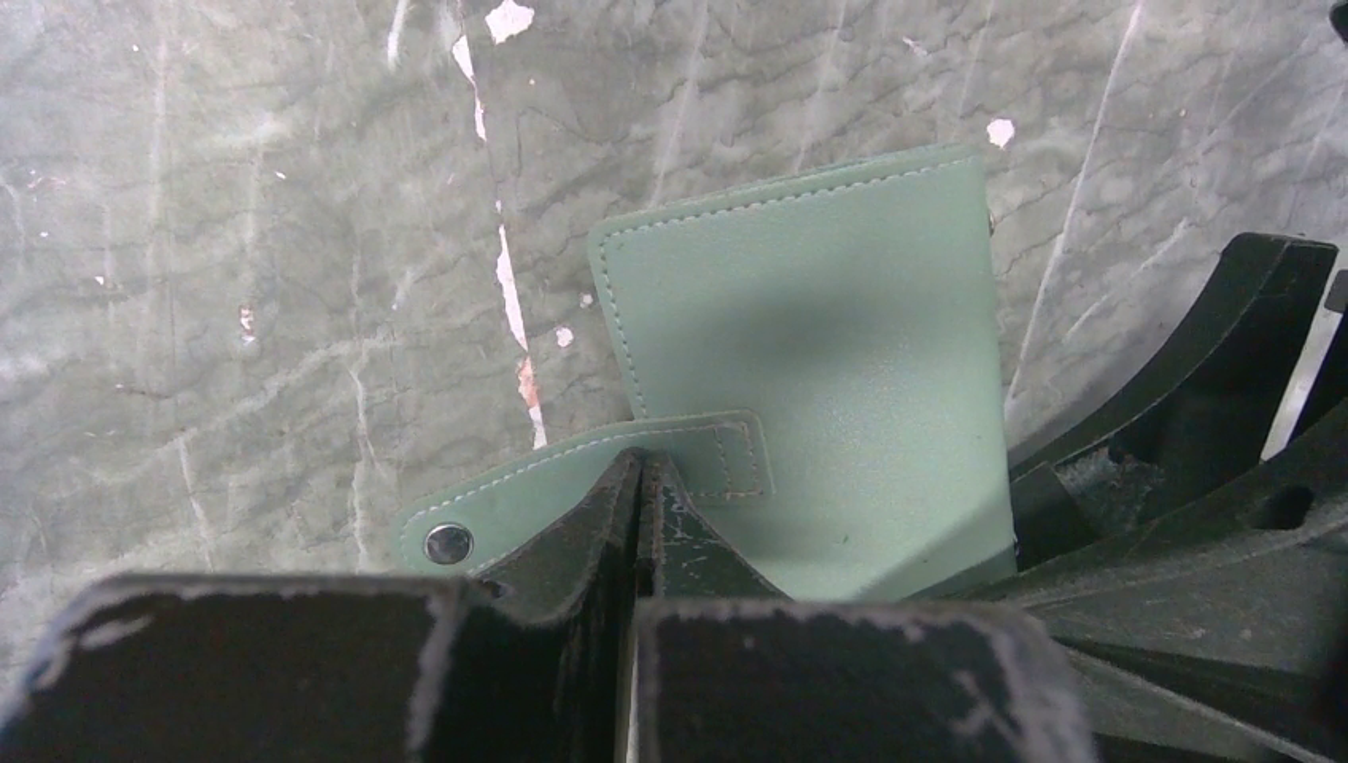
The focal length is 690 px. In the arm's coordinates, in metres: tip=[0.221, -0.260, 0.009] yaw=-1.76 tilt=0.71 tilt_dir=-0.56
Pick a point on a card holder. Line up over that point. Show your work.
Card holder: at (811, 366)
Spot straight below the gripper: (636, 456)
Gap right in the image ≈ 0.031 m
Gap up in the image ≈ 0.023 m
Image right, in the arm's axes = (cos(yaw), sin(yaw)) = (cos(-1.76), sin(-1.76)) = (-0.188, -0.982)
Image up, in the arm's axes = (-sin(yaw), cos(yaw)) = (0.982, -0.188)
Move = gap right × image right + gap up × image up = 0.031 × (-0.188, -0.982) + 0.023 × (0.982, -0.188) = (0.017, -0.035) m
Goal = tip + move = (0.221, -0.260) + (0.017, -0.035) = (0.238, -0.295) m
Length of the move = √(0.017² + (-0.035)²) = 0.039 m
Lined up before moving (within 0.02 m)? 0.039 ≥ 0.02, so no
